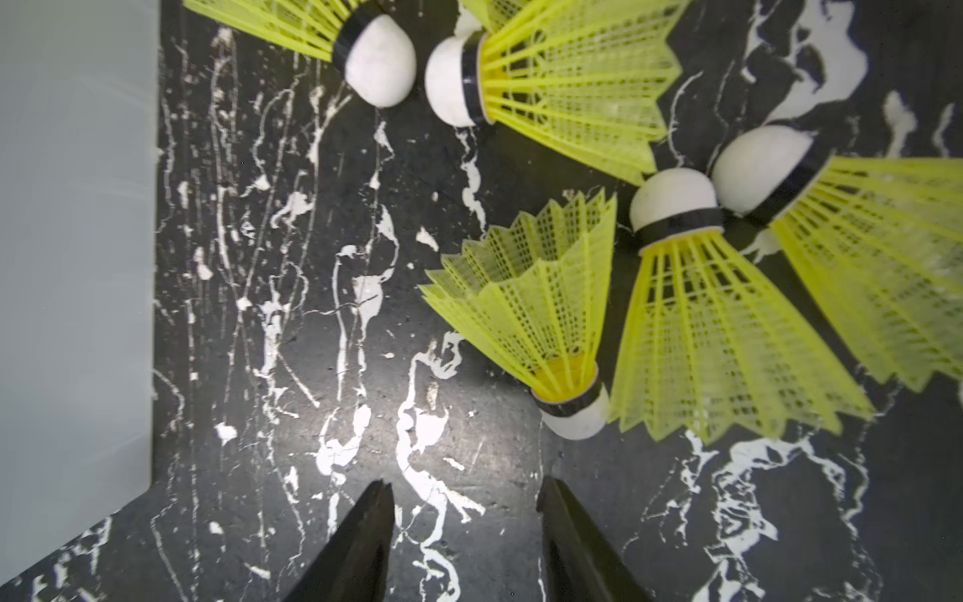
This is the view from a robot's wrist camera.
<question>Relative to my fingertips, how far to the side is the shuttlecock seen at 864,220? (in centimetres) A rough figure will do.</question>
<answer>My estimate is 11 cm to the right.</answer>
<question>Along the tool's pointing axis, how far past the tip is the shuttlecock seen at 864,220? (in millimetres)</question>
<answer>Around 36 mm forward.</answer>
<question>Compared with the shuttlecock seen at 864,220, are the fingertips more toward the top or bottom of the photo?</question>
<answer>The fingertips are nearer the bottom of the photo than the shuttlecock seen at 864,220.</answer>
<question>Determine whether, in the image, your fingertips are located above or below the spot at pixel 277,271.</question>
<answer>In the image, the fingertips are below the spot at pixel 277,271.</answer>
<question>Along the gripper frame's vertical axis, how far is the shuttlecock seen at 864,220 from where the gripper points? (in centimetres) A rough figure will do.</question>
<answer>You'd move 6 cm up.</answer>
